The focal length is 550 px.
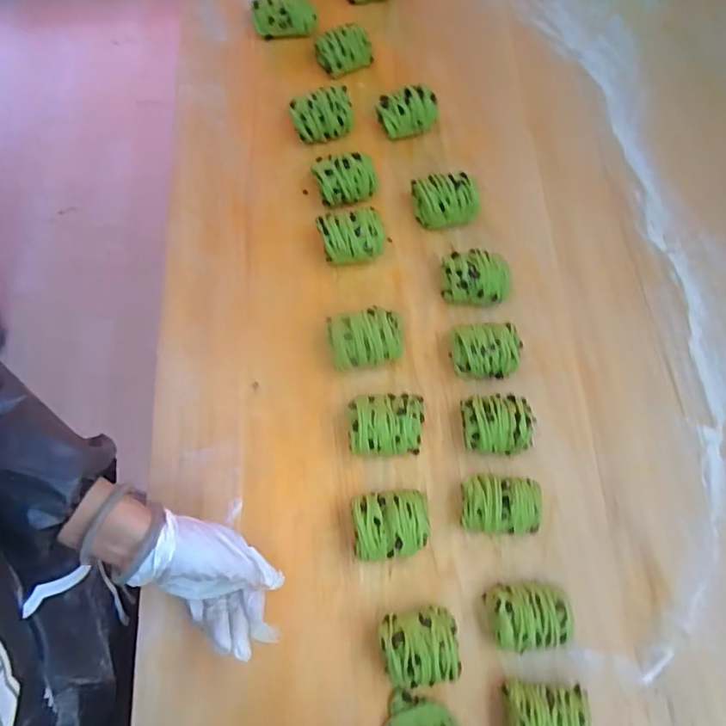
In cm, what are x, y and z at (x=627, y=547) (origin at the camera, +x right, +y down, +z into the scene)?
(25.8, 18.0, 54.0)

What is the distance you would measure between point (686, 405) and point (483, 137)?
403 millimetres

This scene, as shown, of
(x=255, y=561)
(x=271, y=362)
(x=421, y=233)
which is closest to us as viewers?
(x=255, y=561)

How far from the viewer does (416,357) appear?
59.3 centimetres

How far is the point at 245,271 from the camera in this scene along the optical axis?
648 mm

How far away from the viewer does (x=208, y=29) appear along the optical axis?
776 millimetres

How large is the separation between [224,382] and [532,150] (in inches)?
18.98

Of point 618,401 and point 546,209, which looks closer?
point 618,401

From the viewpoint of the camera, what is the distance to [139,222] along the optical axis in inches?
62.66

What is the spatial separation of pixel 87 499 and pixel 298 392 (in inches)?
8.92

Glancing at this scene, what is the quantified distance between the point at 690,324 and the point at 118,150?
1661 mm

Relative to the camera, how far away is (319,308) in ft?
1.966

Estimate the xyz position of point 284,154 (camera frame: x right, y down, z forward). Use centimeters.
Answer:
(-9.8, -26.1, 69.3)

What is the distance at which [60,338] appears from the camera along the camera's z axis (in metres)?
1.581

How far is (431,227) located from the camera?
639 mm

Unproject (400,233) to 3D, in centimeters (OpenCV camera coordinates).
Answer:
(4.4, -15.1, 64.8)

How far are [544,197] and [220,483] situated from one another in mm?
504

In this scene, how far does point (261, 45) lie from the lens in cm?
73.5

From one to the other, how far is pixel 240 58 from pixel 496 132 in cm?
36.0

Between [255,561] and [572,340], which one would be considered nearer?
[255,561]

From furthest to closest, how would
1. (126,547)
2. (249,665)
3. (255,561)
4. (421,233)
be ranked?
1. (421,233)
2. (249,665)
3. (255,561)
4. (126,547)

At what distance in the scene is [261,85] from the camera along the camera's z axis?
72.3 centimetres

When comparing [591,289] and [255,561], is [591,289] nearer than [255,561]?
No
